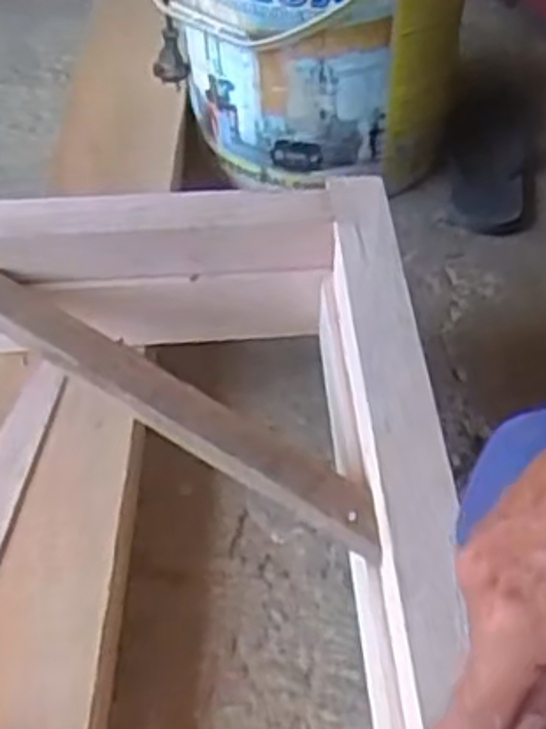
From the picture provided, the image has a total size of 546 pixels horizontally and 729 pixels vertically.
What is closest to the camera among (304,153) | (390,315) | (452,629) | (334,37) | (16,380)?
(452,629)

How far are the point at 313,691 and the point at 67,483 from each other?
0.713 ft

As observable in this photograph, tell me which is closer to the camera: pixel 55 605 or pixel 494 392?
pixel 55 605

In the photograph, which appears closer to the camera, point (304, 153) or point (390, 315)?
point (390, 315)

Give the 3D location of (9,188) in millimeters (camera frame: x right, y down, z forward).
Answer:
(-274, -185, 1105)

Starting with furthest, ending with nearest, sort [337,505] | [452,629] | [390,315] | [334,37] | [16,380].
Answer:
[334,37] → [16,380] → [390,315] → [337,505] → [452,629]

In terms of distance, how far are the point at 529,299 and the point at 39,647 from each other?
1.670ft

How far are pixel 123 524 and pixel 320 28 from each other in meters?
0.438

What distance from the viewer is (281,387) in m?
0.860

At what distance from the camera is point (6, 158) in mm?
1096

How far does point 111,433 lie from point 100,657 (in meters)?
0.178

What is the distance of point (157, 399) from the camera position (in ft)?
2.229

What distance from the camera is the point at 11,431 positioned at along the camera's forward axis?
773 mm

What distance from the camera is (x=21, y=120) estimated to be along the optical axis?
44.66 inches

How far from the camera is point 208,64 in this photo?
95.7 centimetres

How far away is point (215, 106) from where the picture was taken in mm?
996

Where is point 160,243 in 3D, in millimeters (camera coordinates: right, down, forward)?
(-81, -88, 763)

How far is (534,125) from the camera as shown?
3.790ft

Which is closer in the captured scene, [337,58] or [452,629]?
[452,629]

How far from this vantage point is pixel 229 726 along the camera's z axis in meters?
0.693

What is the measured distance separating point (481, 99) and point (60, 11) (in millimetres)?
519

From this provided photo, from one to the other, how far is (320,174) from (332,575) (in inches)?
16.01

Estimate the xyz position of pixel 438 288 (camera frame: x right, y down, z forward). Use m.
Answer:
(0.152, -0.070, 0.955)
